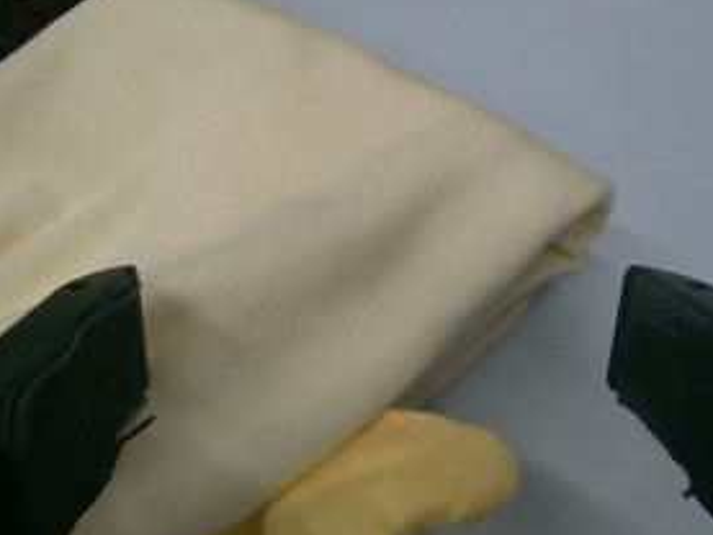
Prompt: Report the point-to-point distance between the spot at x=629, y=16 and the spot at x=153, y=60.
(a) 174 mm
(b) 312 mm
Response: (a) 174 mm

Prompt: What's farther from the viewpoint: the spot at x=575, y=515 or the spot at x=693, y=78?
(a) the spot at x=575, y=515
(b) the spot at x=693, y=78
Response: (b) the spot at x=693, y=78

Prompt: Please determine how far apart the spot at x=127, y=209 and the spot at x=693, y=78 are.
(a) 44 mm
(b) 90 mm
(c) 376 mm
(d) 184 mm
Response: (d) 184 mm

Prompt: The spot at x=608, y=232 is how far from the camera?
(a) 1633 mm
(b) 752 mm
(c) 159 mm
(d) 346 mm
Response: (c) 159 mm

